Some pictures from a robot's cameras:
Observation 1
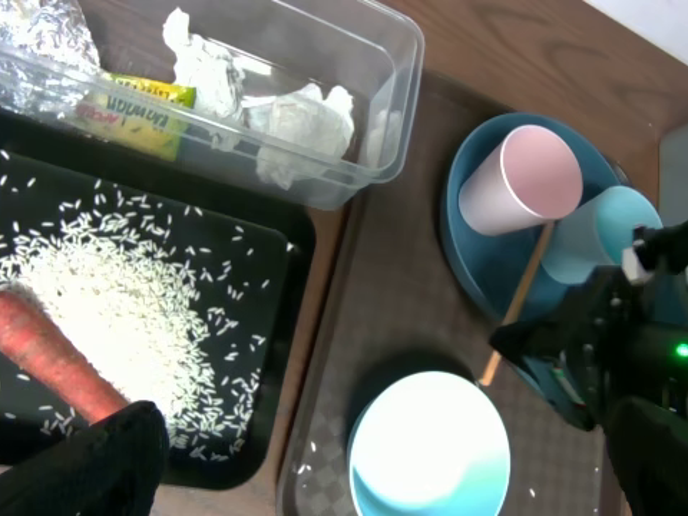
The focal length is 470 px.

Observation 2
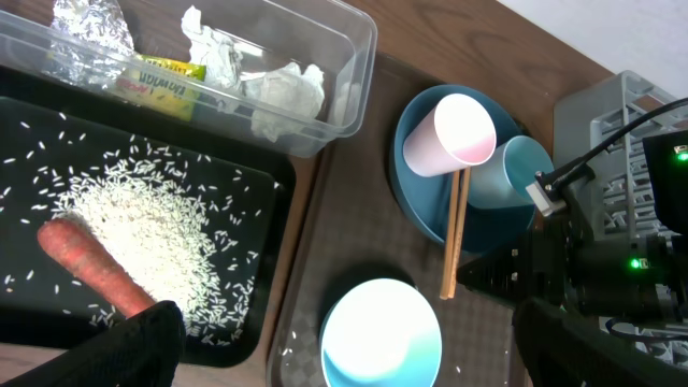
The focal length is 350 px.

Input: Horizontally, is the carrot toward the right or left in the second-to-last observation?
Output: left
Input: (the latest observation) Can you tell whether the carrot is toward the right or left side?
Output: left
